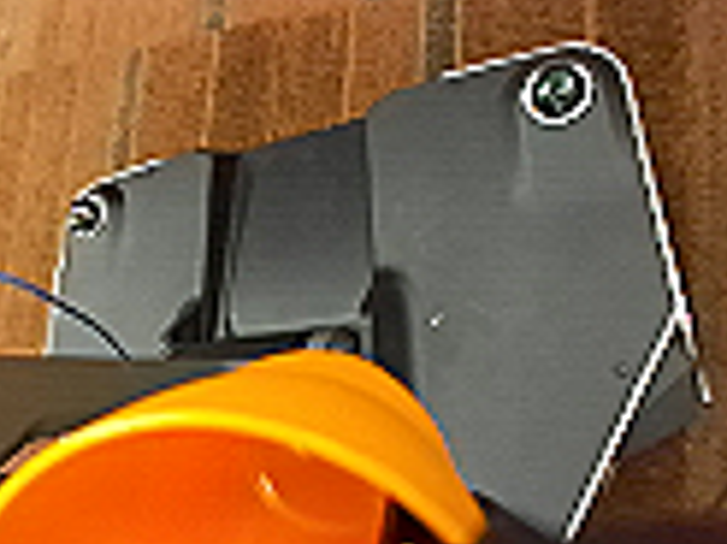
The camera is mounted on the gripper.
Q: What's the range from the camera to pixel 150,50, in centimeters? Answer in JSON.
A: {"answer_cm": 104.9}
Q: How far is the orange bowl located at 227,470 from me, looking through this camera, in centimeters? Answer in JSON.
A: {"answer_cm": 14.0}
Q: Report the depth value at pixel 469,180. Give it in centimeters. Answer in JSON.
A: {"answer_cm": 45.9}
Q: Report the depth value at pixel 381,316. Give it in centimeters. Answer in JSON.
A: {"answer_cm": 44.6}
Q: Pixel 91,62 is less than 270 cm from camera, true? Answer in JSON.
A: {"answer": true}
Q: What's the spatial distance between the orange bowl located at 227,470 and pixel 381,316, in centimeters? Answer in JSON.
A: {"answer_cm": 31.1}
